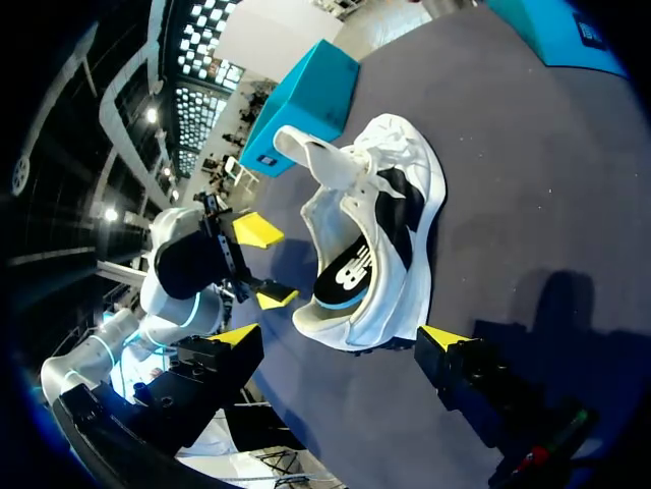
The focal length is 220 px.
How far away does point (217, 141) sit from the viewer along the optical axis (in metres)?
5.65

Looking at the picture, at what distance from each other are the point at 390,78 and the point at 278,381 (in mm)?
690

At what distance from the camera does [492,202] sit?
0.549 ft

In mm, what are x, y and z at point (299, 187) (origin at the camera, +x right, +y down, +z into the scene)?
(-99, -153, 503)

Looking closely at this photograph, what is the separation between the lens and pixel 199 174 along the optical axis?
5827 mm

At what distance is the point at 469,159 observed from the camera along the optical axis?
19.2 centimetres

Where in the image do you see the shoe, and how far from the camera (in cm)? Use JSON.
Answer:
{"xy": [401, 153], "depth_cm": 19.6}

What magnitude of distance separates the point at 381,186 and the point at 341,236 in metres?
0.06

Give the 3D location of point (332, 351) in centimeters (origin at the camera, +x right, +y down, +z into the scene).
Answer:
(-1.2, 15.2, 29.5)

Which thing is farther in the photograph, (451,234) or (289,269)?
(289,269)

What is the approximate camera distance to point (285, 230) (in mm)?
509

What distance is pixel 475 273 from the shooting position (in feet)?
0.56

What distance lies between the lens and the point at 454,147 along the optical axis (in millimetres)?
208

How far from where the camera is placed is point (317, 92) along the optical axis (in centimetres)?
35.9

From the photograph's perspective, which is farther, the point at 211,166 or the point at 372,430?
the point at 211,166

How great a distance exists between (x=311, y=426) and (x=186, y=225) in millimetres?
392

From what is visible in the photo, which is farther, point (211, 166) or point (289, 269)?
point (211, 166)

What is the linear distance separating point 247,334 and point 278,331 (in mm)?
382
